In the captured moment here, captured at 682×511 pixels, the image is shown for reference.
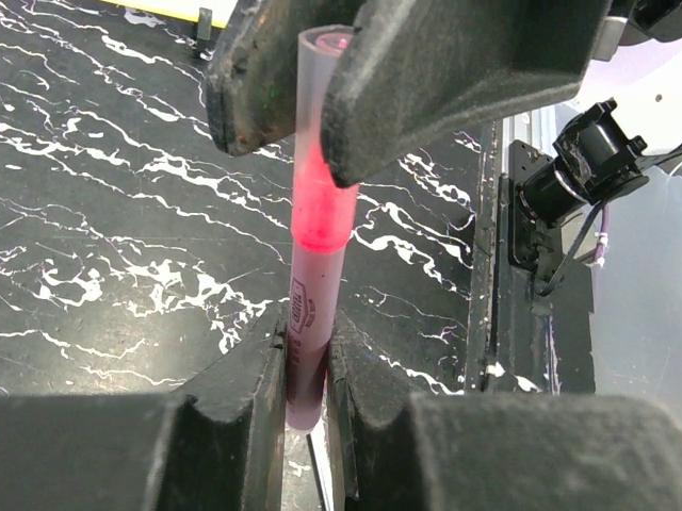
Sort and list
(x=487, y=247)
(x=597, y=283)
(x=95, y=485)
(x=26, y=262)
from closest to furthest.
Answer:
(x=95, y=485) → (x=26, y=262) → (x=487, y=247) → (x=597, y=283)

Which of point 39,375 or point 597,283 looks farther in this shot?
point 597,283

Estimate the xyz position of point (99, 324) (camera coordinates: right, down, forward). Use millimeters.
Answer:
(-168, 48, 310)

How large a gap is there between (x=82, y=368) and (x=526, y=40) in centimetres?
31.1

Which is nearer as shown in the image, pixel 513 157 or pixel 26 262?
pixel 26 262

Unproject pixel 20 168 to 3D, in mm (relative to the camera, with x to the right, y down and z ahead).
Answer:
(-245, -67, 336)

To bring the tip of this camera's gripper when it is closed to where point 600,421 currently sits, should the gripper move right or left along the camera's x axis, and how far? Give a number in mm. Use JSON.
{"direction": "right", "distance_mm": 30}

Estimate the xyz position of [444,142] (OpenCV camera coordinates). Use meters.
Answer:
(0.125, -0.137, 0.567)

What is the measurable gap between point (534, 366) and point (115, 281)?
1.274 ft

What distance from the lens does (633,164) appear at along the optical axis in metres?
0.44

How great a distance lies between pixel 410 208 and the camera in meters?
0.49

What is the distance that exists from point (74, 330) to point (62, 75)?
0.777ft

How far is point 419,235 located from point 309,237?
1.293 ft

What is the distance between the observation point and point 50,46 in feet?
1.31

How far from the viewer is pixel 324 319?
109mm

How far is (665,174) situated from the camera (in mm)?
759

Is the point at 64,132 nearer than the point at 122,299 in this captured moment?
No

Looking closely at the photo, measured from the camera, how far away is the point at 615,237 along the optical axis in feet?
2.02

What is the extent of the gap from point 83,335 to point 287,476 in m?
0.17

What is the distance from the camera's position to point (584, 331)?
0.51 metres

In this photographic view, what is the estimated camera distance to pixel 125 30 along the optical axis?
1.451ft

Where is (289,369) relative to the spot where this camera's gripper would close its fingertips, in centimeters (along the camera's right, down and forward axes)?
(-0.2, 1.1, -3.0)

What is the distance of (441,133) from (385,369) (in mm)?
47

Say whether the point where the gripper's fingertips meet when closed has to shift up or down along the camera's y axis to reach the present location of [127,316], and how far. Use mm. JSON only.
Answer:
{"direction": "down", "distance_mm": 25}

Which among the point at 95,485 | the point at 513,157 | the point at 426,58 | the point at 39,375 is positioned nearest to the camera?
the point at 95,485

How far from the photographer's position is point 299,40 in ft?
0.22

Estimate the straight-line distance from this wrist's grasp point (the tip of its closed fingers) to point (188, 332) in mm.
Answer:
214
